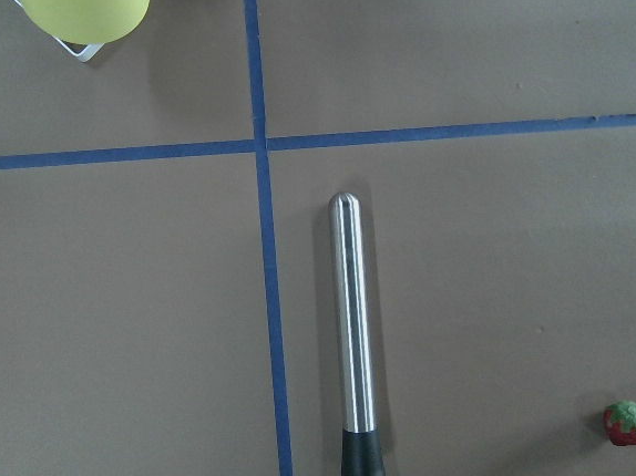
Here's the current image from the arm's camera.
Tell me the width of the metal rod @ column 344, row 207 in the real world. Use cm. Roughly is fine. 2 centimeters.
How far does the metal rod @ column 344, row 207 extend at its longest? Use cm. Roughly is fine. 17 centimeters.
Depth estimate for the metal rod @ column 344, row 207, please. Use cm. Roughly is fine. 38 centimeters.
